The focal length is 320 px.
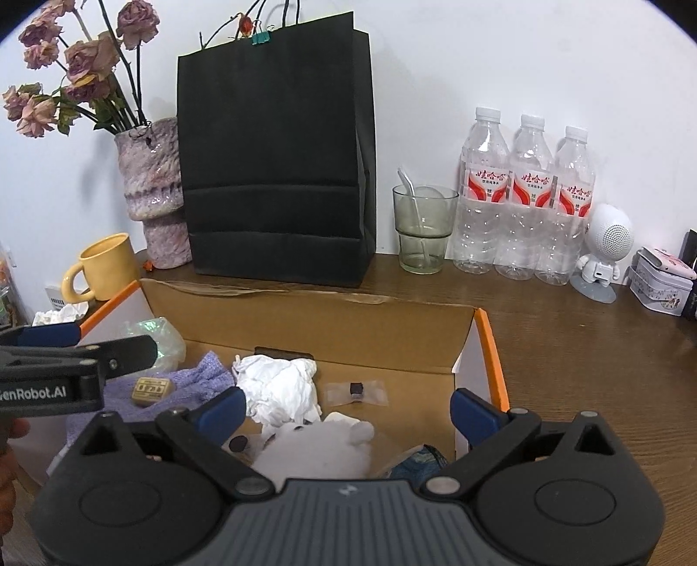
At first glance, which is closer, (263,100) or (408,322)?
(408,322)

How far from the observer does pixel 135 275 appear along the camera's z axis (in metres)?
0.43

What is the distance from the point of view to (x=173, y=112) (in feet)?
1.39

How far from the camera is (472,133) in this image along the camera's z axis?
0.35 metres

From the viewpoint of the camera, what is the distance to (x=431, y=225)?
38.6 centimetres

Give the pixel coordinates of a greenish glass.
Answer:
(423, 231)

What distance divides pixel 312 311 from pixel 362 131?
20.8cm

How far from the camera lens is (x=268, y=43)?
26.5cm

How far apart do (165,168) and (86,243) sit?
1.683ft

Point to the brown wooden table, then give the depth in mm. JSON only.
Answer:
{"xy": [588, 348], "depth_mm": 286}

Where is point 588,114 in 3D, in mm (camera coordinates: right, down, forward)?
(333, -278, 295)

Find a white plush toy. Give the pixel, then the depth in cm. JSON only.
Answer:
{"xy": [323, 444], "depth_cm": 16.5}

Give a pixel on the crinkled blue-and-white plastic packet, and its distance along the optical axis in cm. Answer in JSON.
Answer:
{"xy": [418, 464], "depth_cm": 17.0}

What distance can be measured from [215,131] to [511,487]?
1.422 ft

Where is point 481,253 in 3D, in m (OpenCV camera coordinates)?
(0.181, -0.083, 0.418)

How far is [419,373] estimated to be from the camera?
10.67 inches

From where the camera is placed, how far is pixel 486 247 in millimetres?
410

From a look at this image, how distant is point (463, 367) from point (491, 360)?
0.06 metres

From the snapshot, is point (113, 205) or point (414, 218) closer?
point (414, 218)

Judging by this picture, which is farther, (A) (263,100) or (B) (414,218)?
(B) (414,218)

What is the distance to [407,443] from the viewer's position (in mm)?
215
